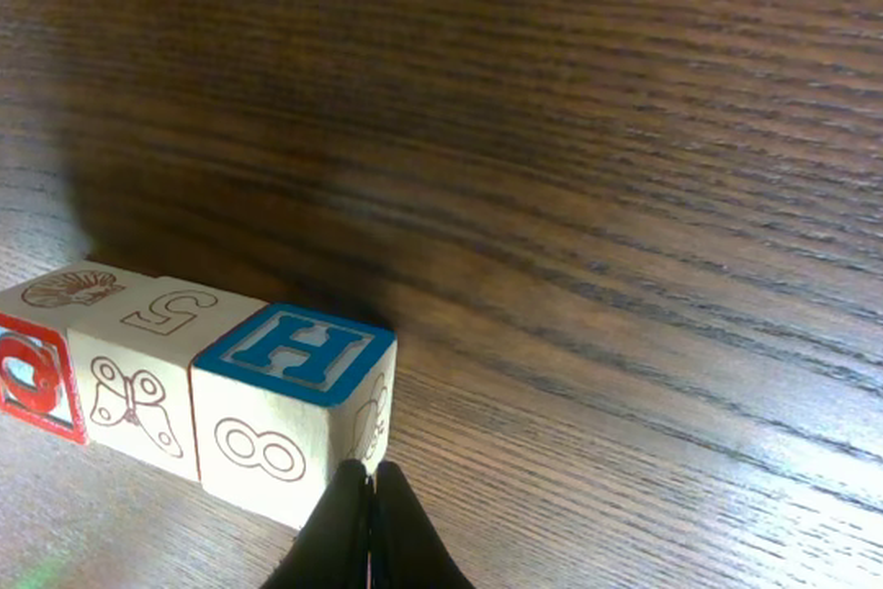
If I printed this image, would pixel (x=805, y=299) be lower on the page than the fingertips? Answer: no
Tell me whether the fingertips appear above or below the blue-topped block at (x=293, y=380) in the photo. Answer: below
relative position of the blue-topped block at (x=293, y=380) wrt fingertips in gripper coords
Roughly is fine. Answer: left: 1 centimetre, up: 2 centimetres, forward: 1 centimetre
